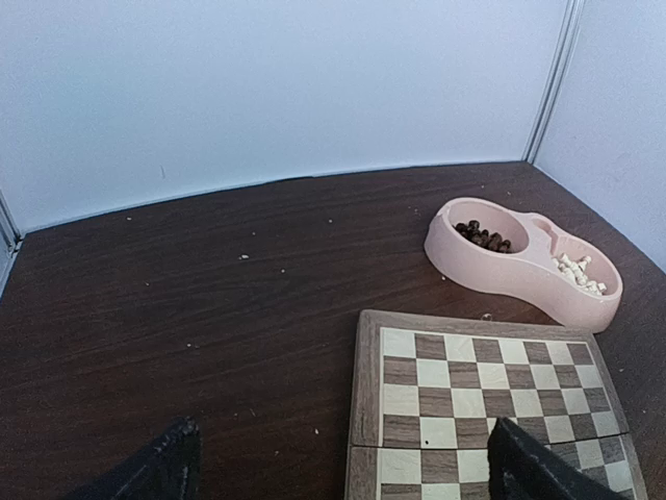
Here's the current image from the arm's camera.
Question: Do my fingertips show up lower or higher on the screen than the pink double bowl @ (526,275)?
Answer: lower

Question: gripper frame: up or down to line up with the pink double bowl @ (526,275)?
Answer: down

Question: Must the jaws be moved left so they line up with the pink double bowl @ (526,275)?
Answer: nope

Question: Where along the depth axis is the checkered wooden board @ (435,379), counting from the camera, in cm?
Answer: about 29.4 cm

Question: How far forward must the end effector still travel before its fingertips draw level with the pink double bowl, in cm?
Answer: about 29.6 cm

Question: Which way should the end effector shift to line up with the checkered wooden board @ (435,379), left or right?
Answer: right

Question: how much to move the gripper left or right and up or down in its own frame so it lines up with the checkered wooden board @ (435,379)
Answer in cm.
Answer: right by 8.0 cm, down by 13.1 cm

